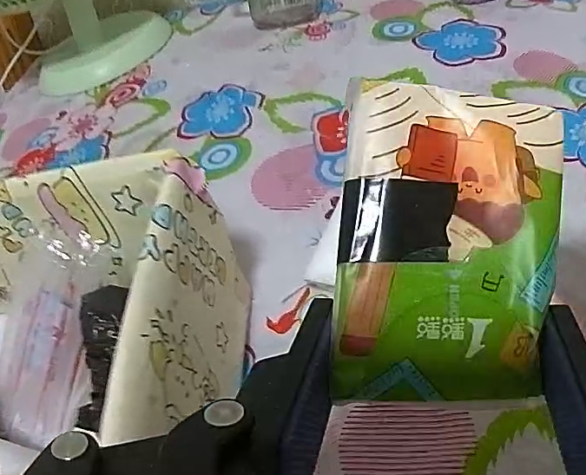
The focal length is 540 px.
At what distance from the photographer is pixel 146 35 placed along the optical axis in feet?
1.82

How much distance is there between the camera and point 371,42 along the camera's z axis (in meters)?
0.46

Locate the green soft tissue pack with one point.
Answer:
[449,230]

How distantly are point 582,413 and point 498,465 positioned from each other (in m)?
0.14

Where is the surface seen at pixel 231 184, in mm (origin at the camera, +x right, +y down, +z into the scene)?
(-42, -35, 357)

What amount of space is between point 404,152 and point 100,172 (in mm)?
160

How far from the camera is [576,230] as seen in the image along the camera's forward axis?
0.850 ft

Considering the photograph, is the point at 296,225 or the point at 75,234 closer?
the point at 75,234

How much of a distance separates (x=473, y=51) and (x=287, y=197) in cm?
21.7

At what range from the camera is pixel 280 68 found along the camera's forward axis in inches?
18.10

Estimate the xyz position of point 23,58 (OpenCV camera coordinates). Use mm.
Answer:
(-393, -228, 655)

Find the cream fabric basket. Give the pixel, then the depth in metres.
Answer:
(23, 264), 0.238 metres

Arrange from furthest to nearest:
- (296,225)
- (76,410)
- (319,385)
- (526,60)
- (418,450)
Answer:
(526,60), (296,225), (76,410), (418,450), (319,385)

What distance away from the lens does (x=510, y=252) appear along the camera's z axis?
0.10 m

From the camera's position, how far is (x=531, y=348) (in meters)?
0.10

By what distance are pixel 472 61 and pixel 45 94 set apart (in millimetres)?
460

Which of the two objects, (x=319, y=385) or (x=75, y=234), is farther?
(x=75, y=234)

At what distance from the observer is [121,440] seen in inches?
5.36

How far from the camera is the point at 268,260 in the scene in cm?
30.0
